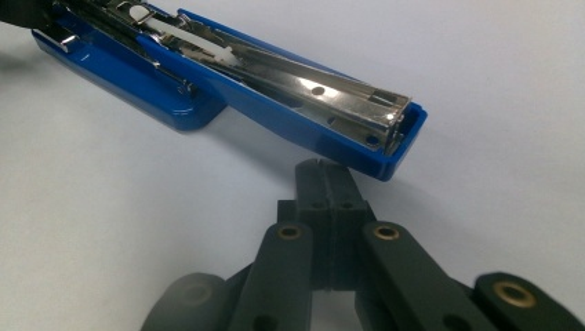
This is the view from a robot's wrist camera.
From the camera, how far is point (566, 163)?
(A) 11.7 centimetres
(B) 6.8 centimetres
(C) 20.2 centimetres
A
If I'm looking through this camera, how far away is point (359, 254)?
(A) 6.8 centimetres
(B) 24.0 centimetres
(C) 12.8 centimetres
A
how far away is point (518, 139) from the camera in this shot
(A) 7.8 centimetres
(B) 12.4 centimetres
B
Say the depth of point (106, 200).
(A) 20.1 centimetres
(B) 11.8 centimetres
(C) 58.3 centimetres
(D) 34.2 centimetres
B
